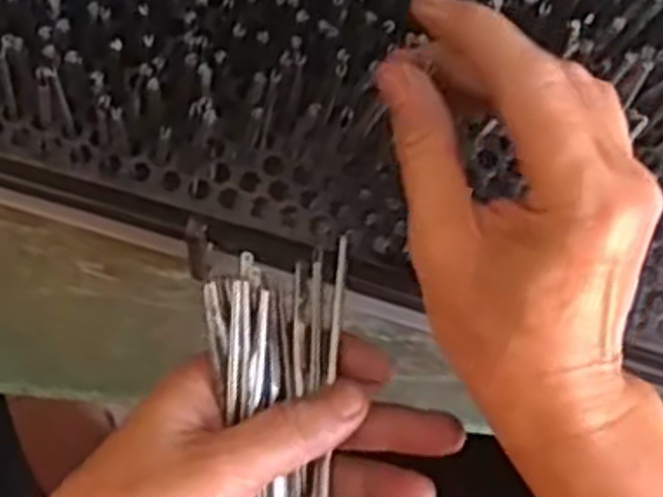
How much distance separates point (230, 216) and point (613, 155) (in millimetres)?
139

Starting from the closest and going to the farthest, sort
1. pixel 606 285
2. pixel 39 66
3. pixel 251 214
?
pixel 606 285 < pixel 39 66 < pixel 251 214

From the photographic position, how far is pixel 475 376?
309 millimetres

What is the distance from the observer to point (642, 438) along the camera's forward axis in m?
0.313

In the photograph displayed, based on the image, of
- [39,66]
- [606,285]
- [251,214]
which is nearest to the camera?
[606,285]

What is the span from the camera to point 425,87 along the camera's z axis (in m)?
0.316

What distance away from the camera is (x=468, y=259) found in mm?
301

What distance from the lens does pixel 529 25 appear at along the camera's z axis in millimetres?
364

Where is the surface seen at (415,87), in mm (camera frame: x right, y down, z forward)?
(25, -50, 316)

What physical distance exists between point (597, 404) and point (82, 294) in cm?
22.9

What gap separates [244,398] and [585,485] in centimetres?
10.8

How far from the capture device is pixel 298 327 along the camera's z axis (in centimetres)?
35.7

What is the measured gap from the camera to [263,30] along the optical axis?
343mm

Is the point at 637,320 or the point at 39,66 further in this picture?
the point at 637,320

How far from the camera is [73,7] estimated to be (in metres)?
0.339

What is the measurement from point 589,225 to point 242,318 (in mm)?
117

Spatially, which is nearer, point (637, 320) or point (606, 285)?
point (606, 285)

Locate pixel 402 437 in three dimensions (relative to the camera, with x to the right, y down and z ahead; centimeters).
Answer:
(2.3, 6.5, 34.9)

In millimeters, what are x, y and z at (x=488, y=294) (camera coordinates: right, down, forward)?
(44, 13, 300)

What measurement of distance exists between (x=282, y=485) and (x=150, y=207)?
0.111 meters

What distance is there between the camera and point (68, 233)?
44.5 cm

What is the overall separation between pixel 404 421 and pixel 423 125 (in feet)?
0.342

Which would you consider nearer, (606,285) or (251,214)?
(606,285)
